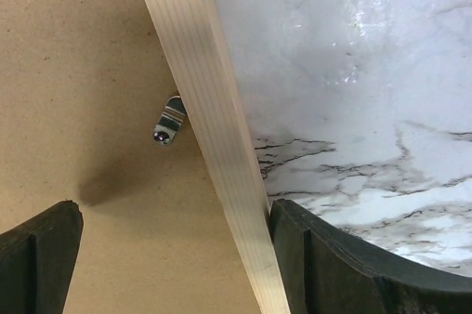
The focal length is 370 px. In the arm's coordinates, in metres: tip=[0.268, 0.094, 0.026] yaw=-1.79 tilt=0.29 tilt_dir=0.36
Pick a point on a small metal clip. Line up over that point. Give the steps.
Small metal clip: at (174, 114)
Where the gripper would land: (179, 193)
Error right in the picture ≈ 0.000 m
Error up in the picture ≈ 0.039 m
Picture right, in the arm's axes = (cos(yaw), sin(yaw)) = (cos(-1.79), sin(-1.79)) = (-0.217, -0.976)
Picture up, in the arm's axes = (-sin(yaw), cos(yaw)) = (0.976, -0.217)
Move = error right × picture right + error up × picture up = 0.000 × (-0.217, -0.976) + 0.039 × (0.976, -0.217) = (0.038, -0.008) m
New position = tip + move = (0.268, 0.094) + (0.038, -0.008) = (0.306, 0.086) m
Length of the move = √(0.038² + (-0.008)²) = 0.039 m
Lined up already (within 0.02 m)? 0.039 ≥ 0.02, so no
